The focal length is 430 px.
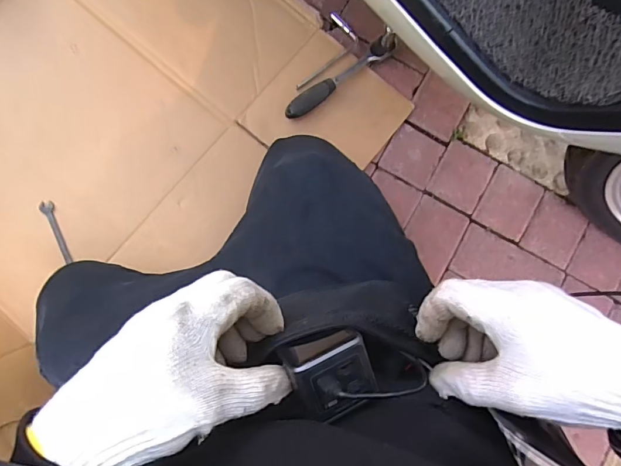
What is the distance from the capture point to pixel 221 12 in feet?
2.595

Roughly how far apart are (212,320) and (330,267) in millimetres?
217

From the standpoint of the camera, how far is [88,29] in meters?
0.777

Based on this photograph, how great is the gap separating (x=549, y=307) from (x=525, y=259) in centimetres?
54.5

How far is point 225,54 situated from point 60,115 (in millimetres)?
310

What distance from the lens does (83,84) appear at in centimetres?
76.8

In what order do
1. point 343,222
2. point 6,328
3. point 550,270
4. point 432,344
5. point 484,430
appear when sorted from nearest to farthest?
point 484,430 < point 432,344 < point 343,222 < point 6,328 < point 550,270

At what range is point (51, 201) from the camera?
2.447 feet

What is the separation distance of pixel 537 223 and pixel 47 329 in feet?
2.608

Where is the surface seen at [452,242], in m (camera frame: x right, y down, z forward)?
(0.256, 0.016, 0.780)

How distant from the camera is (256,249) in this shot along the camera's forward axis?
0.521 metres

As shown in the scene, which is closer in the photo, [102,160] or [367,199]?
[367,199]

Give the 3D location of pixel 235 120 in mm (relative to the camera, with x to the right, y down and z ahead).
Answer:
(-134, -201, 772)

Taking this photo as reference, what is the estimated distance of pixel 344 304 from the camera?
1.169 ft

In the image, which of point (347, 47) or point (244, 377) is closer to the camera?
point (244, 377)

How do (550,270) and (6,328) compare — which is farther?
(550,270)

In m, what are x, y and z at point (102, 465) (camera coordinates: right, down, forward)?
(-0.110, 0.123, 0.228)

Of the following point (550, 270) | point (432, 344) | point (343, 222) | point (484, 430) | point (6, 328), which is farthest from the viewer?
point (550, 270)

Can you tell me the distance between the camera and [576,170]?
0.651m

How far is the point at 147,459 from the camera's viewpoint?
0.789 ft

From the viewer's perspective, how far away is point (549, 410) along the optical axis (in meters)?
0.271

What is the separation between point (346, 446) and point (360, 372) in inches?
2.02

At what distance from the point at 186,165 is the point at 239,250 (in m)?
0.295
